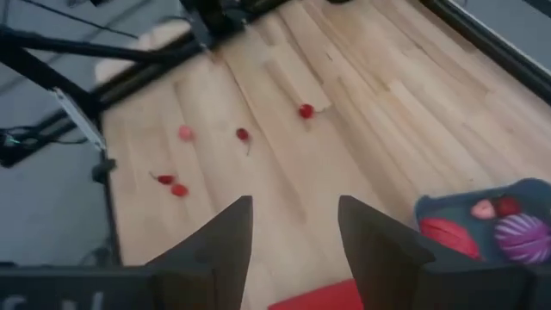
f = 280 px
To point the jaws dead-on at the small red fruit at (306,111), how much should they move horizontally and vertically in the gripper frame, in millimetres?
In gripper coordinates, pointing the fingers straight at the small red fruit at (306,111) calls for a shift of 50 millimetres to the right and 45 millimetres down.
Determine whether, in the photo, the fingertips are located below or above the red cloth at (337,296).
The fingertips appear above the red cloth at (337,296) in the photo.
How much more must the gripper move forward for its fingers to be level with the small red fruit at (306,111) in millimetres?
Along the tool axis, the small red fruit at (306,111) sits beyond the tool tip by 409 millimetres.
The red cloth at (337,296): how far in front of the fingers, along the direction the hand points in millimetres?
The gripper's remaining advance to be level with the red cloth at (337,296) is 184 millimetres.
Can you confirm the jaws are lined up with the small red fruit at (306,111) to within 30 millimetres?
No.
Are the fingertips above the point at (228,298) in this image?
Yes.
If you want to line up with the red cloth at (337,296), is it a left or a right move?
Measured against the claw, the red cloth at (337,296) lies right.
